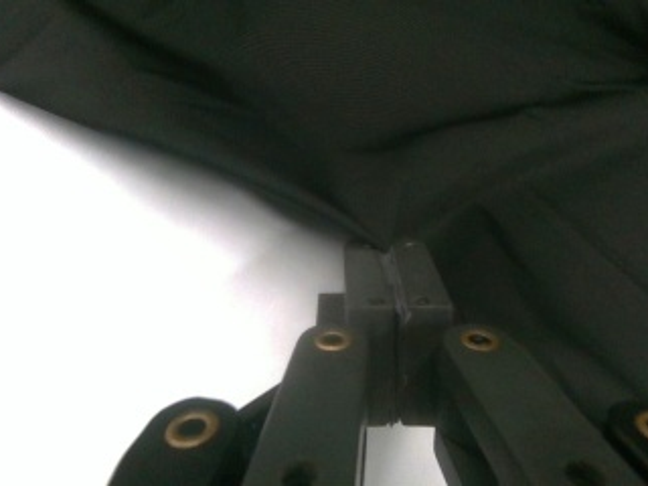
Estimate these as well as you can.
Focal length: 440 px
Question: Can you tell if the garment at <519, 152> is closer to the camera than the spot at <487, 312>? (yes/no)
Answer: No.

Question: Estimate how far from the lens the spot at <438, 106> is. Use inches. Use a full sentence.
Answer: Relative to the camera, the spot at <438, 106> sits at a depth of 6.4 inches.

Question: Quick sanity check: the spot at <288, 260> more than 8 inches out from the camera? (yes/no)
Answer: No.

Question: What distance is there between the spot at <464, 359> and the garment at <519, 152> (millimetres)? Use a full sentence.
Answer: In the real scene, the spot at <464, 359> and the garment at <519, 152> are separated by 120 millimetres, point to point.

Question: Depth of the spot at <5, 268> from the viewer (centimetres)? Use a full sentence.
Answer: From the lens, the spot at <5, 268> is about 11.0 centimetres away.

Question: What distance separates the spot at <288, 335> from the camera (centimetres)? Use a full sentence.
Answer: Looking through the camera, the spot at <288, 335> is about 10.8 centimetres away.

